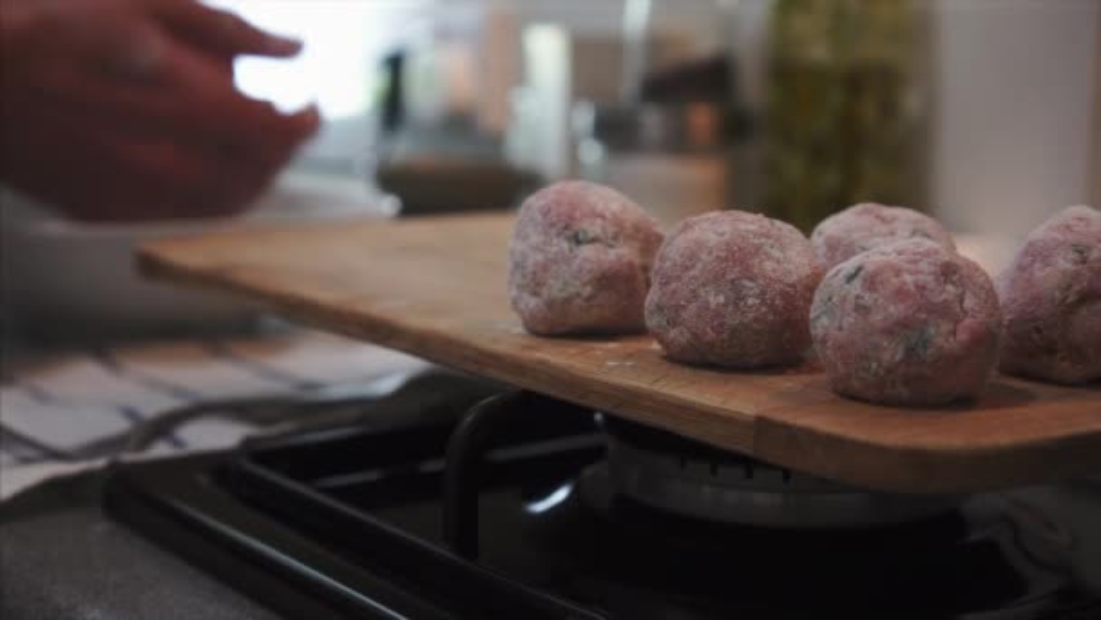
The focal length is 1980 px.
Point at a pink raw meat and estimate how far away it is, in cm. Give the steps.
Location: (908, 325)
Edge pixels: (812, 321), (998, 329)
Size in pixels = sqrt((998 - 812)**2 + (329 - 321)**2) = 186 px
True size ~ 4.5 cm
Depth = focal length * true size / size in pixels = 1980 * 4.5 / 186 = 47.9 cm
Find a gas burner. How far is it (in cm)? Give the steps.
Location: (741, 484)
Edge pixels: (596, 466), (955, 506)
Size in pixels = sqrt((955 - 596)**2 + (506 - 466)**2) = 361 px
True size ~ 10.0 cm
Depth = focal length * true size / size in pixels = 1980 * 10.0 / 361 = 54.8 cm
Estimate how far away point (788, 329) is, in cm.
51.9
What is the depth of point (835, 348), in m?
0.482
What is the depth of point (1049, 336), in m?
0.505
